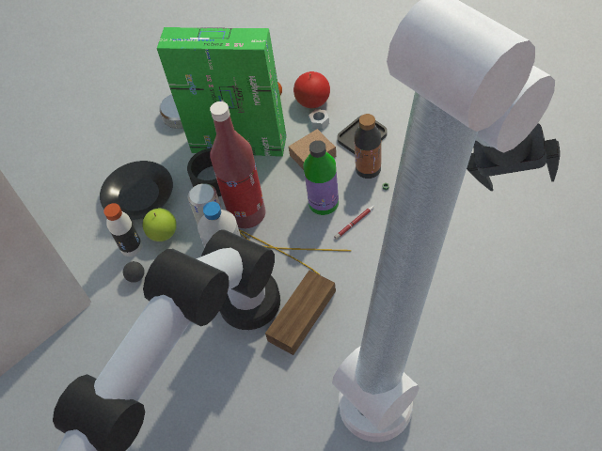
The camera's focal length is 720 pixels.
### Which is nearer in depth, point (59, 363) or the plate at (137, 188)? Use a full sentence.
For point (59, 363) versus the plate at (137, 188), closer to the camera is point (59, 363).

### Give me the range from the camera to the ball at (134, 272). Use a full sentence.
Looking through the camera, the ball at (134, 272) is about 4.4 ft away.

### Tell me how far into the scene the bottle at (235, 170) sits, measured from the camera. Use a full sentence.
The distance between the camera and the bottle at (235, 170) comes out to 4.2 ft.

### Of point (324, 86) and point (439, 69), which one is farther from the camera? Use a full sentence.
Given point (439, 69) and point (324, 86), the farther one from the lens is point (324, 86).

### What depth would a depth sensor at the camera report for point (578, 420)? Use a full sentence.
The distance between the lens and point (578, 420) is 3.8 ft.

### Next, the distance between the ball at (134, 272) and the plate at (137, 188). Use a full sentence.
The vector from the ball at (134, 272) to the plate at (137, 188) has a length of 0.7 ft.

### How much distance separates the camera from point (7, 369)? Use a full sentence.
The estimated depth of point (7, 369) from the camera is 4.2 ft.

